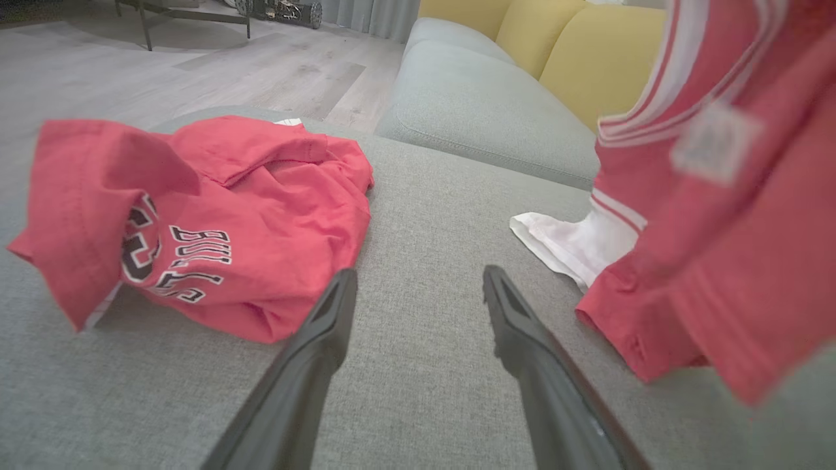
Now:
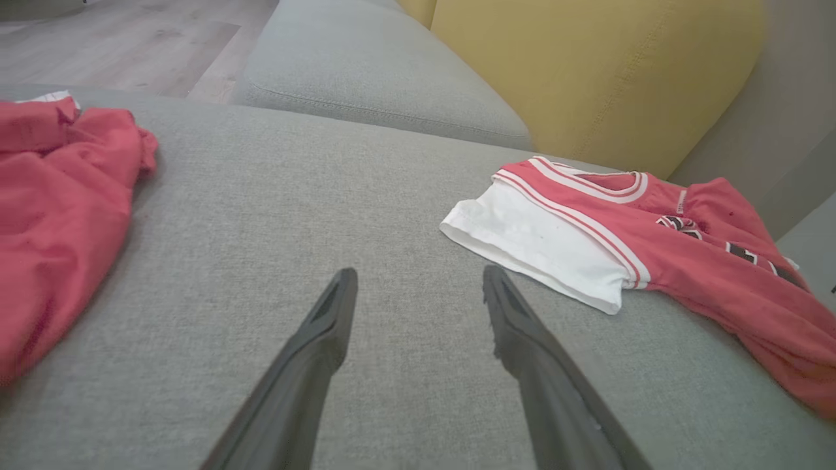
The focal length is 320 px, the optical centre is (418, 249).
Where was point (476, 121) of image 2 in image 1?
[588, 172]
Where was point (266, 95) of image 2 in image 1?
[411, 133]
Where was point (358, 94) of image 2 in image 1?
[484, 139]
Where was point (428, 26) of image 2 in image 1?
[538, 77]
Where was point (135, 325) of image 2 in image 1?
[379, 290]
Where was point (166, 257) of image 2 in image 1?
[389, 248]
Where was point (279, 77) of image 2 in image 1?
[422, 119]
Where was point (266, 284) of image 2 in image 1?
[455, 280]
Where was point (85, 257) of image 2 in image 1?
[354, 239]
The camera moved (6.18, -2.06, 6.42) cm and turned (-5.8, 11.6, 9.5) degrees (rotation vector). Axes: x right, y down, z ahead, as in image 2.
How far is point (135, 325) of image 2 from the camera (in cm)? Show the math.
In image 1: (379, 290)
Lens distortion: too large to triangulate
Depth ≈ 13.7 cm
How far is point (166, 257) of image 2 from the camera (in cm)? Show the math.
In image 1: (389, 248)
Lens distortion: small
Without the rotation = (389, 248) rotated by (5.8, -11.6, -9.5) degrees = (319, 225)
Shift in x = 319 − 166 = 153 px
Pixels from centre = 319 − 418 = -99 px
Depth = (focal length × move right − pixels from centre × move ahead) / shift = (320 × 6.18 − (-99) × 6.42) / 153 = (1977.6 − (-635.58)) / 153 = 2613.18 / 153 = 17.1 cm
